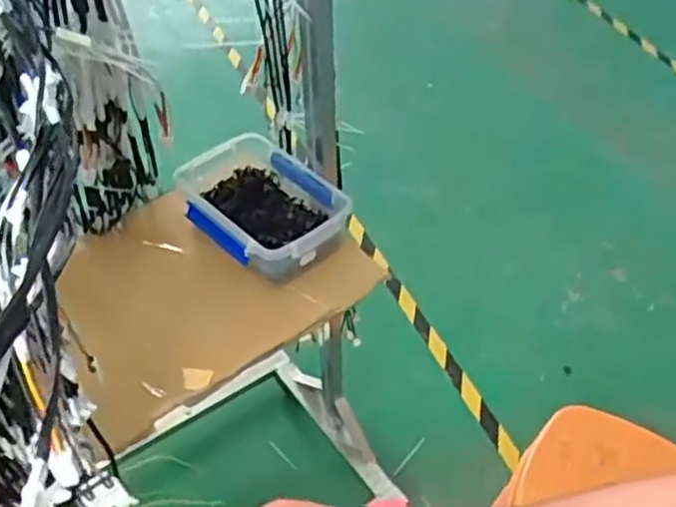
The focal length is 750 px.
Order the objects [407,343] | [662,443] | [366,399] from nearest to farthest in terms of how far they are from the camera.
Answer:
1. [662,443]
2. [366,399]
3. [407,343]

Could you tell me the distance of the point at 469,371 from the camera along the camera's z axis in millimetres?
1782

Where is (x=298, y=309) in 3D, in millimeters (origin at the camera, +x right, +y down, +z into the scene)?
(-56, 79, 1051)

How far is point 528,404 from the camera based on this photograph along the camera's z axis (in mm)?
1772

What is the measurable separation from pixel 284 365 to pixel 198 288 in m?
0.661

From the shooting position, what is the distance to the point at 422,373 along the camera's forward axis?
1.788 metres

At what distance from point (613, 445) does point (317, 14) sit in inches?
32.18

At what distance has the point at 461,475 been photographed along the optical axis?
5.345ft

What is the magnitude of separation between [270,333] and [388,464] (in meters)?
0.652

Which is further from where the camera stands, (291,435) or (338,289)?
(291,435)

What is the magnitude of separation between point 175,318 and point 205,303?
0.048 metres

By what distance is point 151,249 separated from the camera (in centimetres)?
113.6

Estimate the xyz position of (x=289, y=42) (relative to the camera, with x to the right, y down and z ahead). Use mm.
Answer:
(-72, -309, 1100)

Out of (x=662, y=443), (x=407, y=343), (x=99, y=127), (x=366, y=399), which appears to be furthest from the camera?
(x=407, y=343)

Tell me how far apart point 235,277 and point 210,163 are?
21.0 centimetres

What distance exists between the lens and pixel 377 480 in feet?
5.088

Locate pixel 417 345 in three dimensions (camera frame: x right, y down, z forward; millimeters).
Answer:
(195, 226, 1843)

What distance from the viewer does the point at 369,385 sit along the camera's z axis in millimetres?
1660

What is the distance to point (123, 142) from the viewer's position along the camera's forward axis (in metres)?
1.099

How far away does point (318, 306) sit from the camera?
3.401 ft

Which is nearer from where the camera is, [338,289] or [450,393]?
[338,289]

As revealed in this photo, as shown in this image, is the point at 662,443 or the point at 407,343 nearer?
the point at 662,443

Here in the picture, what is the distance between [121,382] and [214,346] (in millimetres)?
142
